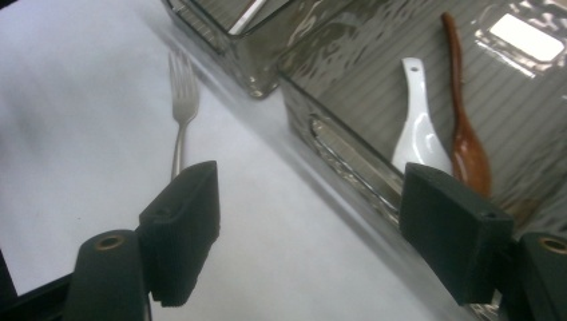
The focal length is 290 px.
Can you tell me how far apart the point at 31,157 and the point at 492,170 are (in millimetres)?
387

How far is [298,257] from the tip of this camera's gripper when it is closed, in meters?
0.12

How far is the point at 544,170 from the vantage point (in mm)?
209

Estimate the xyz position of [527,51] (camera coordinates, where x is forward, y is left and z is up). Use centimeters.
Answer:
(24.7, -20.9, 9.3)

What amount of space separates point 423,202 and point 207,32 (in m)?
0.22

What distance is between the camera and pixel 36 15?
32.7 cm

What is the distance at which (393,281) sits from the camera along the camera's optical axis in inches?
7.73

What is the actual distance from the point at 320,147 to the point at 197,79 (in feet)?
0.47

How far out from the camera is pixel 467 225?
6.9 centimetres

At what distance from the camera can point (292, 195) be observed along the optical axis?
0.23m

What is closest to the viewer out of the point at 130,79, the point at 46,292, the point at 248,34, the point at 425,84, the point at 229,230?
the point at 46,292

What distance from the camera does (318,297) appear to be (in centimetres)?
19.7

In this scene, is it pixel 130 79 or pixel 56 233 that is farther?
pixel 130 79

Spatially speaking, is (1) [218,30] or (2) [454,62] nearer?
(1) [218,30]

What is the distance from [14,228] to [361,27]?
323 millimetres

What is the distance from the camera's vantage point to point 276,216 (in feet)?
0.72

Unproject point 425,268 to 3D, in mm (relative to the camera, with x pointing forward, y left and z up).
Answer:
(197, -97, -73)

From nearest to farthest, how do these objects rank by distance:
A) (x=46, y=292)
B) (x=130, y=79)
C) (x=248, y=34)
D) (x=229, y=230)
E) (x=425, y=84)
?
(x=46, y=292) → (x=248, y=34) → (x=229, y=230) → (x=425, y=84) → (x=130, y=79)

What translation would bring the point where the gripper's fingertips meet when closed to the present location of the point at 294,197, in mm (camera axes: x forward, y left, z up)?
(112, 0, -22)

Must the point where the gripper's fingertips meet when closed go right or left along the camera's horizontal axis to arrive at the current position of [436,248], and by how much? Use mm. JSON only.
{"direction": "right", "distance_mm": 34}

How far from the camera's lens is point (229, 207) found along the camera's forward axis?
0.23 m

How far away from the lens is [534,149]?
217mm

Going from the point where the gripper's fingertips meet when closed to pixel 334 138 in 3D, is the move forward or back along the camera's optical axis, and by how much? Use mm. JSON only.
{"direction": "forward", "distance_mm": 70}

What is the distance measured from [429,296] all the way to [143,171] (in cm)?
23.5

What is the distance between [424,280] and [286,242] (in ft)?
0.32

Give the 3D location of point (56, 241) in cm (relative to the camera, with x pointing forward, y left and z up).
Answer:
(23.0, 18.1, -6.5)

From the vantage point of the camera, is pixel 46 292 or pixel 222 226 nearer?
pixel 46 292
